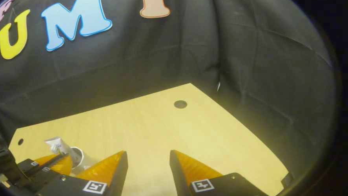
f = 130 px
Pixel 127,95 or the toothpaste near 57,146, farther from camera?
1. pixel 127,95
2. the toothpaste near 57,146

1

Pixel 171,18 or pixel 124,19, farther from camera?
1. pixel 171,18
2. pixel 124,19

1

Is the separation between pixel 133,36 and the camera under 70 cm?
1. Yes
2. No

1

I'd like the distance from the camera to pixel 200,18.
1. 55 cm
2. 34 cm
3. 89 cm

1

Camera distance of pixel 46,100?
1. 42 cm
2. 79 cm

1

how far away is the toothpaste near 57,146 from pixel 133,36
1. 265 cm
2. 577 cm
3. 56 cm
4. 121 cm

3

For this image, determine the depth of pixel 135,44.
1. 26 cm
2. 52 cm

2

